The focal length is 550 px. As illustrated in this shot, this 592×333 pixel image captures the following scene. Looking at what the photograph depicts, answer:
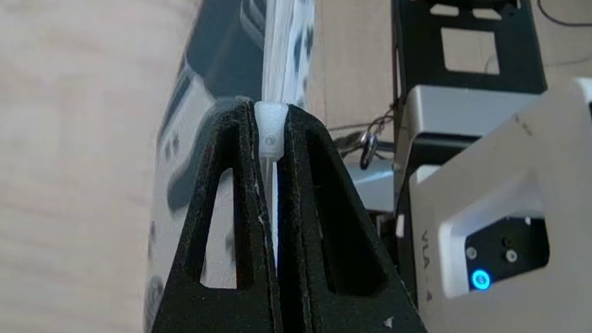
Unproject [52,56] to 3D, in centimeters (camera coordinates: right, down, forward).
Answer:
(-15.8, -7.2, 33.4)

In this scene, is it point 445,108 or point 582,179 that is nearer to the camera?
point 582,179

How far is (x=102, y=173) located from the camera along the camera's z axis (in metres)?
0.315

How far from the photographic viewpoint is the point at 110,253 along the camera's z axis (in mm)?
300

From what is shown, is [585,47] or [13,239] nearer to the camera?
[13,239]

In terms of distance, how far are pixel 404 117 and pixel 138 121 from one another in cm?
31.4

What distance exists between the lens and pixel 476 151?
42.2cm

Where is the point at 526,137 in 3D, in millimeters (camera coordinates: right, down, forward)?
(140, -18, 358)

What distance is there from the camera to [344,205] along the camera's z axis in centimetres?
10.3

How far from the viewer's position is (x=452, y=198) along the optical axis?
0.457m

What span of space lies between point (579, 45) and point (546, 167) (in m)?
1.369

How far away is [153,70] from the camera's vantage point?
0.346 metres

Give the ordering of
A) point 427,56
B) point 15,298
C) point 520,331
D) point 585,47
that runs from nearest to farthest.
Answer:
point 15,298 → point 520,331 → point 427,56 → point 585,47

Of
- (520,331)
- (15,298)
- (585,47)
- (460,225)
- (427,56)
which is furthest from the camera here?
(585,47)

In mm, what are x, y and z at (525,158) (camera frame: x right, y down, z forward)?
(140, -6, 360)

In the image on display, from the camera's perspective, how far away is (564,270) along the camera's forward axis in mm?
321

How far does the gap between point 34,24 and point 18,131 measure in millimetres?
78

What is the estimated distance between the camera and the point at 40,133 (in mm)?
314

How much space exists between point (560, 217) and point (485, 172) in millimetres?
88

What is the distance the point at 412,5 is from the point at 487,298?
1.117 ft

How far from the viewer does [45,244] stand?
11.49 inches

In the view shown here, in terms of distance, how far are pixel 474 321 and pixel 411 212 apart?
139 millimetres

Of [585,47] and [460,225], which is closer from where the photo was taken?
[460,225]
